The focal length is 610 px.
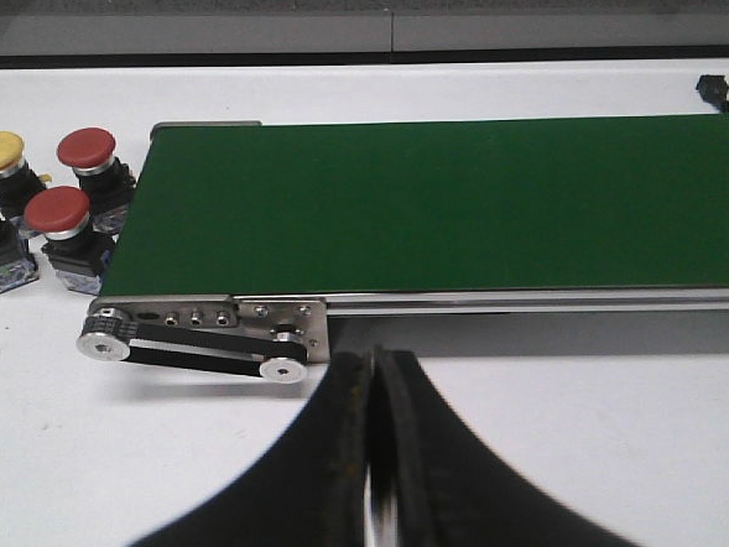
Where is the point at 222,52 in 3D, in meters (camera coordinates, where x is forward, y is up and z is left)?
(0.603, 0.221, 0.142)

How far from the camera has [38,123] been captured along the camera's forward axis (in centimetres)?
55.3

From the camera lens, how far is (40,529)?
13.25 inches

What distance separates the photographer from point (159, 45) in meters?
0.598

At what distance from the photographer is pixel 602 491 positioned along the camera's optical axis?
0.342 meters

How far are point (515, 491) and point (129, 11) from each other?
611 mm

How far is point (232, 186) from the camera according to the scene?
39.9 centimetres

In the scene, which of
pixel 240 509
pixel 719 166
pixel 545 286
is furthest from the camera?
pixel 719 166

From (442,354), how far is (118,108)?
0.384m

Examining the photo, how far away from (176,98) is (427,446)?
556mm

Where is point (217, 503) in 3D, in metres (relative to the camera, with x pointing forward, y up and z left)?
(0.068, -0.025, 0.016)

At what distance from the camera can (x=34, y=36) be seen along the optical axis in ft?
1.941

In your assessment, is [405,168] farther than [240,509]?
Yes

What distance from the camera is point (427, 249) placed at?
1.185 feet

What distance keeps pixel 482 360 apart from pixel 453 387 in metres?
0.028

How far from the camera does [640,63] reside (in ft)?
1.918

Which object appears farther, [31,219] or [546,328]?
[546,328]

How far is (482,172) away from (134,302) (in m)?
0.230

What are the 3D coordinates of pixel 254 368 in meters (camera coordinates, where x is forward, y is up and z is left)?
(0.363, -0.056, 0.065)

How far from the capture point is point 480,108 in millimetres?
552

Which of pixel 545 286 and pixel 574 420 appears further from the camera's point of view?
pixel 574 420

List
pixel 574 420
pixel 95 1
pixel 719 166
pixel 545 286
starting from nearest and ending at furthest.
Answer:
pixel 545 286
pixel 574 420
pixel 719 166
pixel 95 1

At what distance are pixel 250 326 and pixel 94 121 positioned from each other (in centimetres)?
31.2
